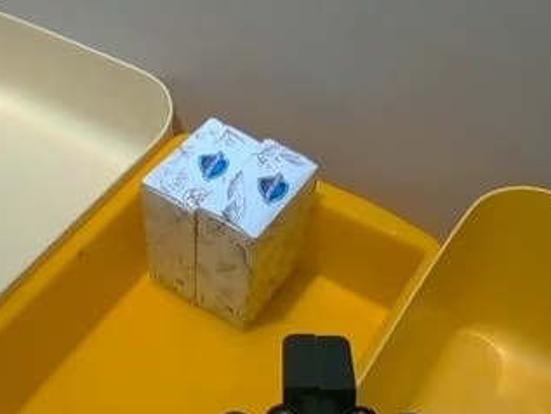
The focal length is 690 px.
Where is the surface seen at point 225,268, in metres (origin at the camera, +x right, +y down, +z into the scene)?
(-0.027, 0.033, 0.366)

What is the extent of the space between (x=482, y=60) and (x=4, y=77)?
386 mm

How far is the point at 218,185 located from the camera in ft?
1.147

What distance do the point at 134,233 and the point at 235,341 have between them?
8.7cm

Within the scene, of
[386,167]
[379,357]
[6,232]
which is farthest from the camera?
[6,232]

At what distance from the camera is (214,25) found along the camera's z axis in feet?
1.278

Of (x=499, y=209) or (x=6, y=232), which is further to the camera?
(x=6, y=232)

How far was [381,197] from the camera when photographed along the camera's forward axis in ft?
1.325

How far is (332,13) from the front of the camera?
0.335m

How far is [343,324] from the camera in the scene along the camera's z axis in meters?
0.411

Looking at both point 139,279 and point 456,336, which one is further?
point 139,279

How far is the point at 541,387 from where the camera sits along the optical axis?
1.255 ft

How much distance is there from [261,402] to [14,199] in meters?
0.234

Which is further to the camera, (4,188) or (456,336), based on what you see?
(4,188)

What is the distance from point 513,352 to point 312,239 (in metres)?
0.133

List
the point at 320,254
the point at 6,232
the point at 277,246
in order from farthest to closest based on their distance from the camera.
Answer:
the point at 6,232
the point at 320,254
the point at 277,246

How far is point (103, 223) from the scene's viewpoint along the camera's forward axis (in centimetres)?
37.6

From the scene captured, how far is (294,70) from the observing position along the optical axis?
377mm

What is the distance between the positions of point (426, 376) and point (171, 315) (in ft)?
0.507

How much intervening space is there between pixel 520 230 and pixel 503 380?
0.316ft

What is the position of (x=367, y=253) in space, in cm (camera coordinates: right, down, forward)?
(5.2, 2.6, 39.0)

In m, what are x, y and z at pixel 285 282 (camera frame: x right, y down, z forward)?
(0.007, 0.047, 0.426)

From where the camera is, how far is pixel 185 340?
0.406m
